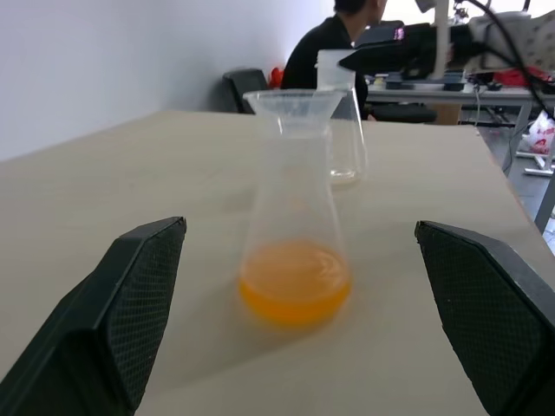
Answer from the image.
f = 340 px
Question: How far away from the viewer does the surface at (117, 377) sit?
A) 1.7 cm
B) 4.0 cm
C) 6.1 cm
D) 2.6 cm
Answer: C) 6.1 cm

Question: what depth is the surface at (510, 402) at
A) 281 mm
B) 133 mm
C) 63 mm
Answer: C) 63 mm

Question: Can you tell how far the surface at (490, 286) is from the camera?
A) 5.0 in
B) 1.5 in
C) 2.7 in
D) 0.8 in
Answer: C) 2.7 in

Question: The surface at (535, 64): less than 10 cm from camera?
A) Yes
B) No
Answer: B) No

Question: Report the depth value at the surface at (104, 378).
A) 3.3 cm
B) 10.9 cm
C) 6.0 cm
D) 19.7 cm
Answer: C) 6.0 cm

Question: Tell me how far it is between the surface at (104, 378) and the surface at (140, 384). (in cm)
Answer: 1.1 cm

